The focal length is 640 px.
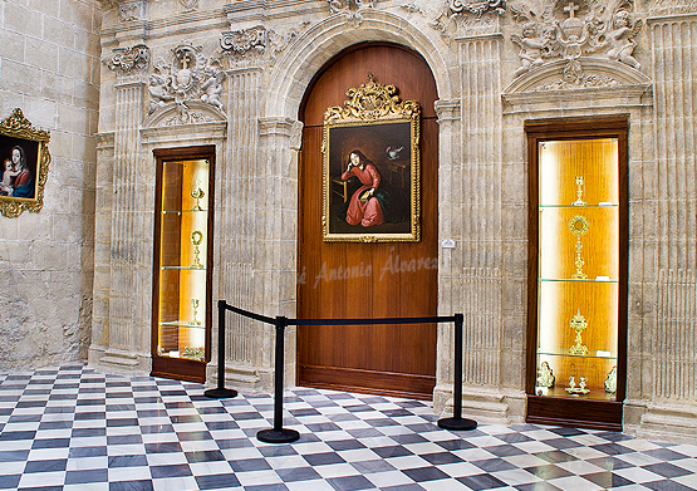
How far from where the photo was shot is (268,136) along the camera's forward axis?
6.85 meters

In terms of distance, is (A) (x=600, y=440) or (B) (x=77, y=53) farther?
(B) (x=77, y=53)

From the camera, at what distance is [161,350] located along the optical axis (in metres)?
7.57

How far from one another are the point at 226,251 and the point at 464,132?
290 centimetres

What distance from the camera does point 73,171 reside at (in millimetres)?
8160

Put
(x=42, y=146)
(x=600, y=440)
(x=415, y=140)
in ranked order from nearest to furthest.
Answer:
(x=600, y=440) → (x=415, y=140) → (x=42, y=146)

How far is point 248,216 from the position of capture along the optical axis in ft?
22.7

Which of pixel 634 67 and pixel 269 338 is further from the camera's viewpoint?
pixel 269 338

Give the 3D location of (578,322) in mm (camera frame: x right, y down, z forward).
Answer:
(2053, 682, 5761)

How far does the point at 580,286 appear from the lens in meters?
5.73

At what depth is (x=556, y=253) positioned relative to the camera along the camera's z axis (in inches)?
228

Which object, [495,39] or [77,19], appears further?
[77,19]

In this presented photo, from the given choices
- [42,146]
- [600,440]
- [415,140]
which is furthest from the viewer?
[42,146]

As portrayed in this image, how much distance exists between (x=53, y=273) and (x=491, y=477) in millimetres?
6002

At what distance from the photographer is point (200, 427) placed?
17.7 feet

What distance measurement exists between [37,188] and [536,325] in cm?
597

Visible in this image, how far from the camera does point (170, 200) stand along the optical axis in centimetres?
765

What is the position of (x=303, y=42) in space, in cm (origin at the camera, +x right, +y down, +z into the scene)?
(-48, -216, 672)

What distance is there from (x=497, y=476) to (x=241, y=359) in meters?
3.41

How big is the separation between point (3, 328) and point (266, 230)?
3340 mm

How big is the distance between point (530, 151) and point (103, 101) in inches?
209

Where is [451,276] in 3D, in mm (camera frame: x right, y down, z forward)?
(963, 291, 6008)

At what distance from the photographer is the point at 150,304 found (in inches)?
300
